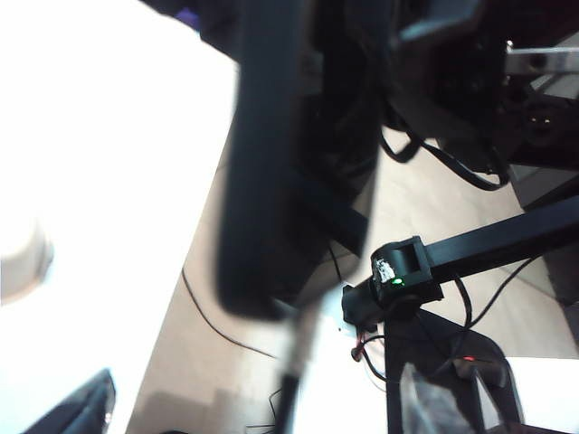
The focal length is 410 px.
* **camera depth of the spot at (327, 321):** 22 inches
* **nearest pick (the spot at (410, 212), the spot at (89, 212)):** the spot at (89, 212)
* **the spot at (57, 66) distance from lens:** 20 inches
